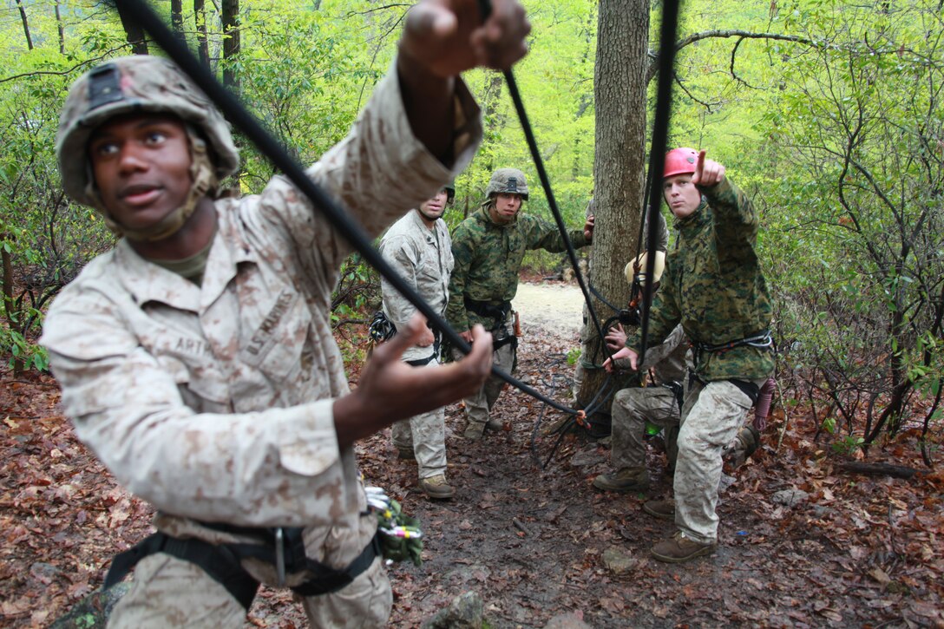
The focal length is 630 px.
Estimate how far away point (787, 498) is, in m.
4.80
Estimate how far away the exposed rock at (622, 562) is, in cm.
419.1
